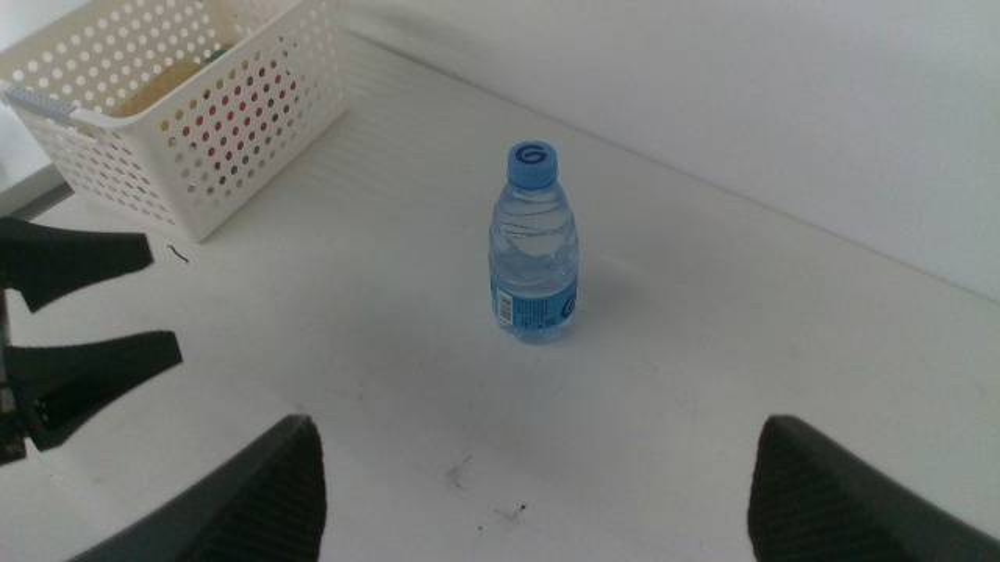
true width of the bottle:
6.1 cm
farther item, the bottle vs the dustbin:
the dustbin
